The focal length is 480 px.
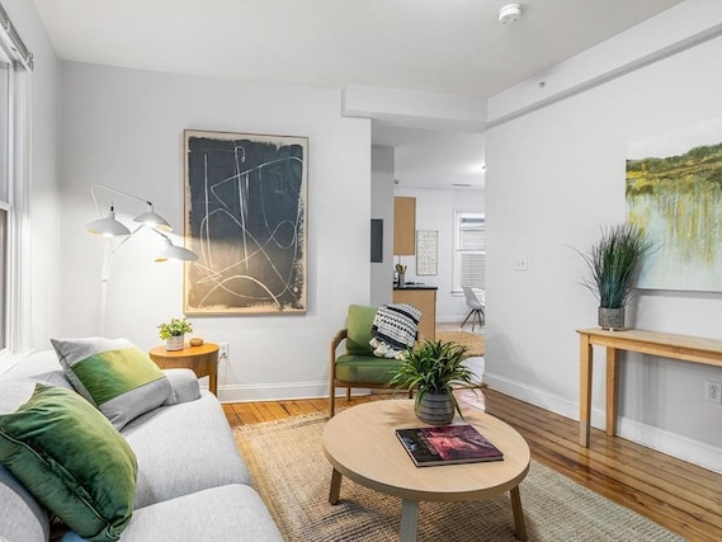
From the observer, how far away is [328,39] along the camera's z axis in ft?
10.2

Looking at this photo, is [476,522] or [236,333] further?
[236,333]

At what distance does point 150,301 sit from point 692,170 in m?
3.68

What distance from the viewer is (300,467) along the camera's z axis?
2583mm

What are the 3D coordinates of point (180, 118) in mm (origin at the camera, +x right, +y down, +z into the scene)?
(-1389, -1173, 3664)

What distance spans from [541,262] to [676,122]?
1.32 metres

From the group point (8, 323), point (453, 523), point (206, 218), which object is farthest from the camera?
point (206, 218)

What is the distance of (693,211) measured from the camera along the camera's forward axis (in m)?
2.70

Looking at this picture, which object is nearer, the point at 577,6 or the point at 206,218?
the point at 577,6

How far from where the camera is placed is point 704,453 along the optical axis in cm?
265

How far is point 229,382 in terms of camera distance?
3783mm

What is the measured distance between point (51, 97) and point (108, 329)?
165 cm

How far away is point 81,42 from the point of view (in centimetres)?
316

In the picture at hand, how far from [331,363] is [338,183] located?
152 centimetres

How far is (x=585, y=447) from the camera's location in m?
2.92

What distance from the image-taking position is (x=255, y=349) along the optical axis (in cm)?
383

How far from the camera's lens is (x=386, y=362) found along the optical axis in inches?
132

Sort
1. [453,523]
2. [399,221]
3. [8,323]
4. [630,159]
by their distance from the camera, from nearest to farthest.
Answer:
[453,523] → [8,323] → [630,159] → [399,221]

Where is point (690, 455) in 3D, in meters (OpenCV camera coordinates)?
(1.88, 1.05, 2.72)

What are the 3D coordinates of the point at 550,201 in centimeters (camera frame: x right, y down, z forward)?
(146, -54, 369)

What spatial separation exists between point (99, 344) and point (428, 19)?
8.19 feet

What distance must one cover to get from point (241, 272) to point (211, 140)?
3.43ft
